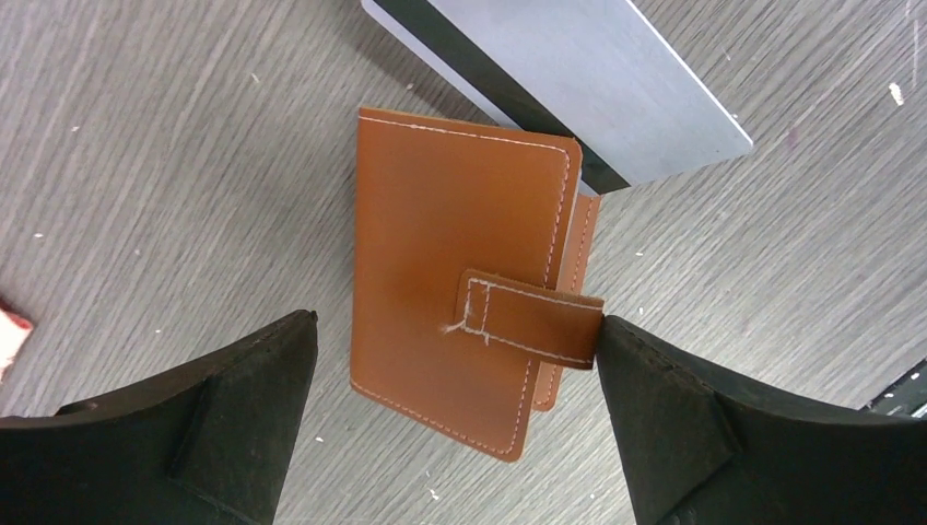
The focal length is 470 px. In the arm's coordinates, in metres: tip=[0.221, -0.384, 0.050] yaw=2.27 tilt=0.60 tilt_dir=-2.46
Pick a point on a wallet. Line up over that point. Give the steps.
Wallet: at (478, 319)
Where the gripper would land: (455, 322)
Error right in the picture ≈ 0.007 m
Error up in the picture ≈ 0.004 m
Picture right, in the arm's axes = (cos(yaw), sin(yaw)) = (cos(2.27), sin(2.27)) = (-0.644, 0.765)
Picture up, in the arm's axes = (-sin(yaw), cos(yaw)) = (-0.765, -0.644)
Move = error right × picture right + error up × picture up = 0.007 × (-0.644, 0.765) + 0.004 × (-0.765, -0.644) = (-0.008, 0.003) m
Goal = tip + move = (0.221, -0.384) + (-0.008, 0.003) = (0.213, -0.381) m
Distance to move = √((-0.008)² + 0.003²) = 0.009 m
Lined up before the move (within 0.02 m)? 0.009 < 0.02, so yes
